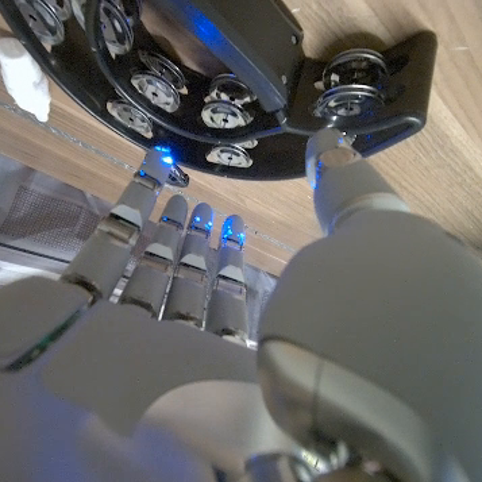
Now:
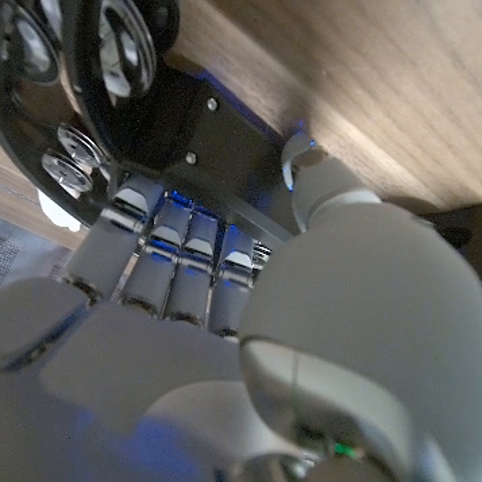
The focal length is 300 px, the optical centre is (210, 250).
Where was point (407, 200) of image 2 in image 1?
[361, 37]
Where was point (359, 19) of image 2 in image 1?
out of view
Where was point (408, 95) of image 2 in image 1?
out of view
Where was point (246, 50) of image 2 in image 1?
out of view
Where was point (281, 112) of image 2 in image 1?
out of view
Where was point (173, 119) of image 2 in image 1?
out of view
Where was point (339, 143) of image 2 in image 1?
out of view
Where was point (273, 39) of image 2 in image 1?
out of view
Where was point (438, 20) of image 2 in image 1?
out of view
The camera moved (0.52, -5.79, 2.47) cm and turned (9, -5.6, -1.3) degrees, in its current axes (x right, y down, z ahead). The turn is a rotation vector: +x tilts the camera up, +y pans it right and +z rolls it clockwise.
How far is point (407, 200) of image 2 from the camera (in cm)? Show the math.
In image 1: (361, 37)
Lens distortion: small, but non-square pixels can throw off triangulation
Estimated depth ≈ 14.8 cm
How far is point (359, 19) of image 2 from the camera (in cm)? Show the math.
In image 1: out of view, so can't triangulate
Estimated depth ≈ 8.7 cm
